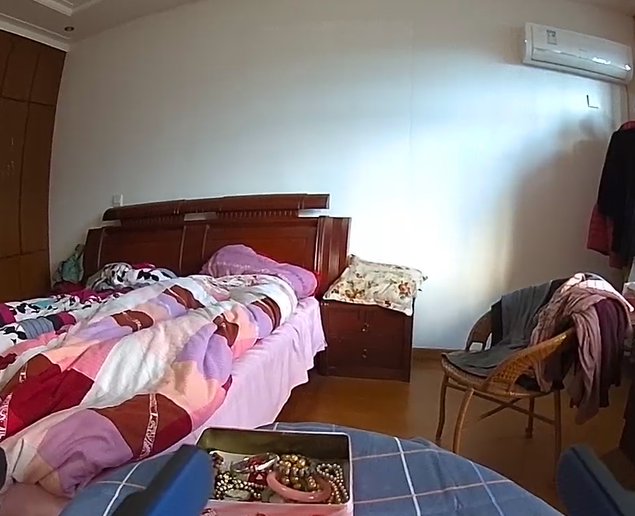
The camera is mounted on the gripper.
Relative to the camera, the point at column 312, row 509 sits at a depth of 0.4 m.
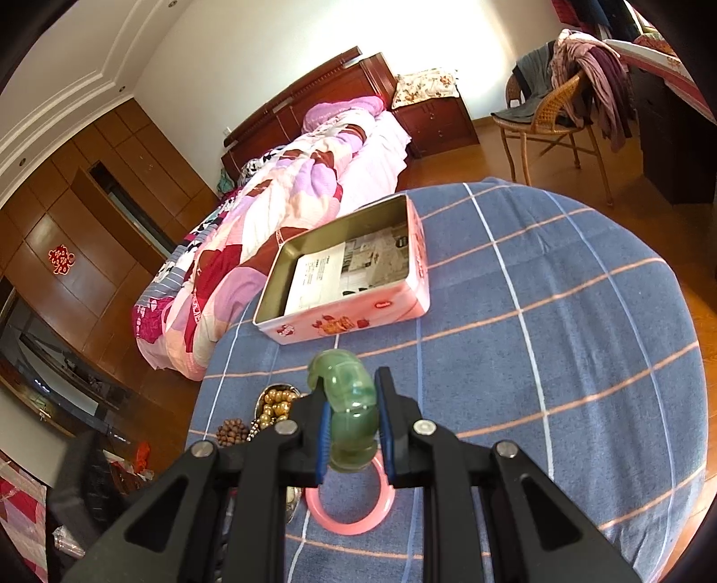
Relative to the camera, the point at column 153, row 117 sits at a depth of 2.3 m.
